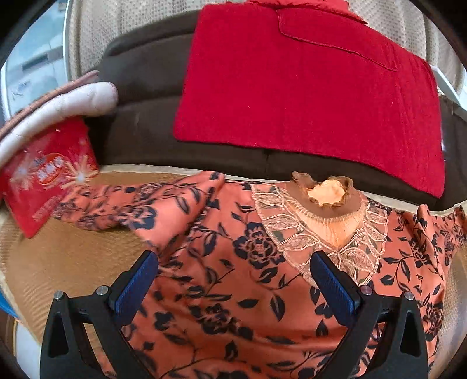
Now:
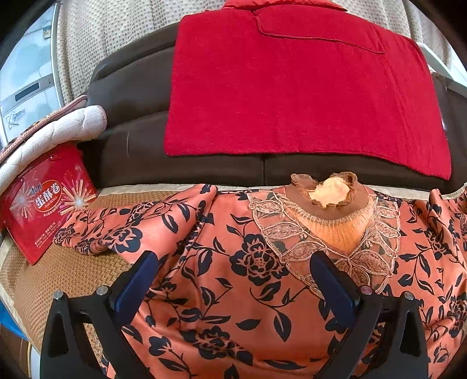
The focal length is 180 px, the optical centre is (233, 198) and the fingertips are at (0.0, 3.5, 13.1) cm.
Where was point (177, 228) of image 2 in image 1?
[189, 210]
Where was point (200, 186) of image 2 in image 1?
[209, 172]
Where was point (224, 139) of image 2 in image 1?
[232, 131]
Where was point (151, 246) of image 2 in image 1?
[166, 225]
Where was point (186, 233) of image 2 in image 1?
[195, 215]
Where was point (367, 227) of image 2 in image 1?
[357, 228]
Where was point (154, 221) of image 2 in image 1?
[168, 201]
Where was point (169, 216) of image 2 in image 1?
[182, 198]
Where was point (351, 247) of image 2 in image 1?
[341, 244]
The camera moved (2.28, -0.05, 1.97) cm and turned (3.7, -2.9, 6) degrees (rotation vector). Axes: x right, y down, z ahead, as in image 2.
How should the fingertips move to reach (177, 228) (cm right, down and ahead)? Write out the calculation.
In image 1: (189, 210)
Lens distortion: too large to triangulate
Depth ≈ 19.8 cm
Right of the camera ≈ -6.4 cm
Down from the camera ≈ 3.5 cm
Offset = (right, down, depth) - fingertips = (-6.4, 3.5, 19.8) - (0.0, 3.5, 13.1) = (-6.4, 0.0, 6.7) cm
If I closed now, would that point be between the fingertips? no
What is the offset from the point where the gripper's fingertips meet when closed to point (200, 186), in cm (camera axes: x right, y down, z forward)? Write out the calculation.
In image 1: (209, 172)
Lens distortion: small
Without the rotation = (209, 172) rotated by (-3.7, 2.9, -6) degrees = (216, 186)
Shift in x = 216 - 200 = 16 px
Pixels from centre = 216 - 233 = -17 px
Depth = (focal length × move right - pixels from centre × move ahead) / shift = (180 × 2.28 - (-17) × 1.97) / 16 = (410.4 - (-33.49)) / 16 = 443.89 / 16 = 27.7 cm
Right of the camera = (x - centre x) × depth / focal length = (200 - 233) × 27.7 / 180 = -5.1 cm
Down from the camera = (y - centre y) × depth / focal length = (186 - 198) × 27.7 / 180 = -1.8 cm
Offset = (right, down, depth) - fingertips = (-5.1, -1.8, 27.7) - (0.0, 3.5, 13.1) = (-5.1, -5.3, 14.6) cm
If I closed now, would that point be between the fingertips? no
